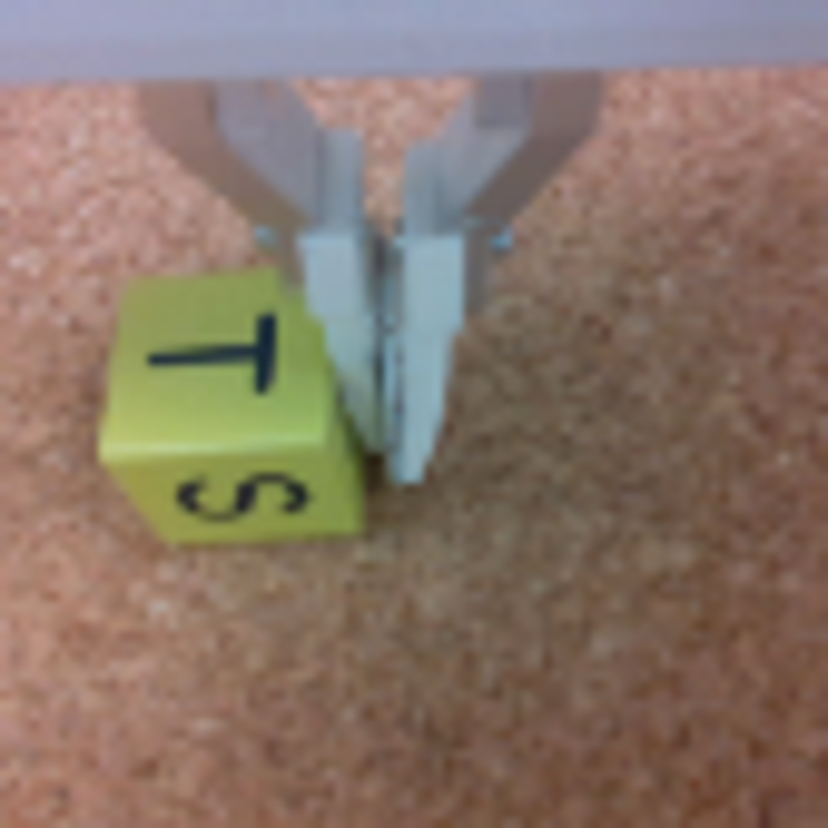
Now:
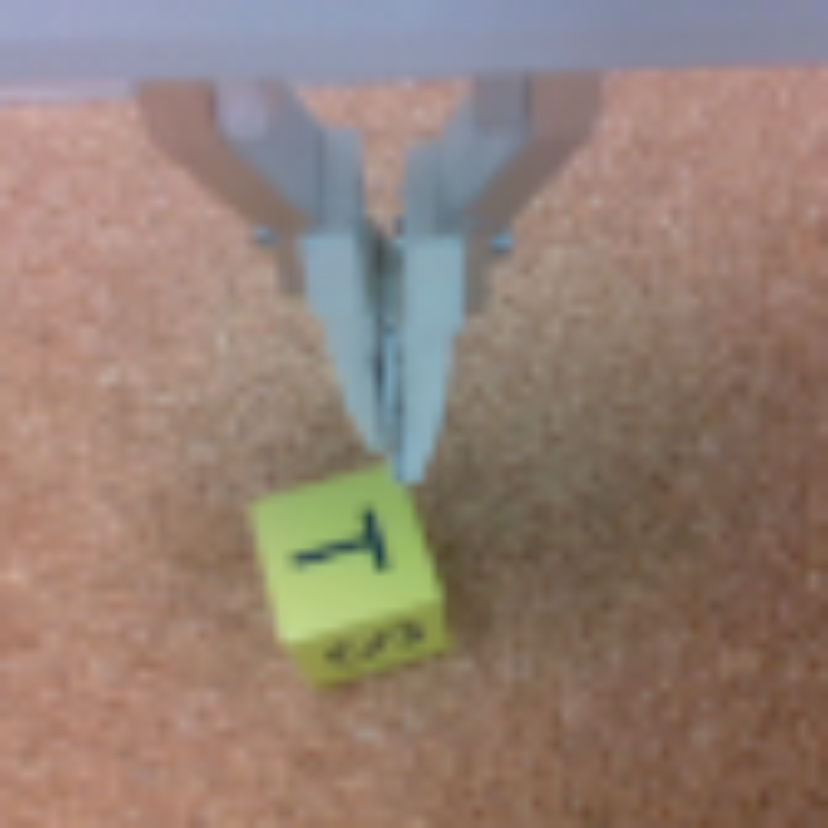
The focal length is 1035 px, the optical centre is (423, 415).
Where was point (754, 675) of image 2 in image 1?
[685, 574]
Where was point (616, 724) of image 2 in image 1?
[490, 621]
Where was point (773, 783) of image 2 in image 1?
[697, 716]
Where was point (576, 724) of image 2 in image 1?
[438, 617]
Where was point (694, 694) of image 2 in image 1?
[602, 593]
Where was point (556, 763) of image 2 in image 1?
[403, 664]
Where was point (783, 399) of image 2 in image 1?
[775, 239]
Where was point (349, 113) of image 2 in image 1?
out of view
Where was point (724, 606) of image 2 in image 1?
[659, 485]
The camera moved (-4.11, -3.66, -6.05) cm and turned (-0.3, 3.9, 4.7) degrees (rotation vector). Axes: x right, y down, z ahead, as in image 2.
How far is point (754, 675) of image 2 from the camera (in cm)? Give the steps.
In image 1: (685, 574)
Lens distortion: small
With the camera's turn undone = (685, 574) rotated by (0.3, -3.9, -4.7) degrees = (623, 547)
Shift in x = 623 - 754 = -131 px
Pixels from centre = 623 - 423 = 200 px
Depth = (focal length * move right - pixels from centre * move ahead) / shift = (1035 * (-4.11) - 200 * (-6.05)) / (-131) = (-4253.85 - (-1210)) / (-131) = -3043.85 / (-131) = 23.2 cm
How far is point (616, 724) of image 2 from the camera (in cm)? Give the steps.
In image 1: (490, 621)
Lens distortion: small
With the camera's turn undone = (490, 621) rotated by (0.3, -3.9, -4.7) degrees = (436, 612)
Shift in x = 436 - 616 = -180 px
Pixels from centre = 436 - 423 = 13 px
Depth = (focal length * move right - pixels from centre * move ahead) / shift = (1035 * (-4.11) - 13 * (-6.05)) / (-180) = (-4253.85 - (-78.65)) / (-180) = -4175.2 / (-180) = 23.2 cm
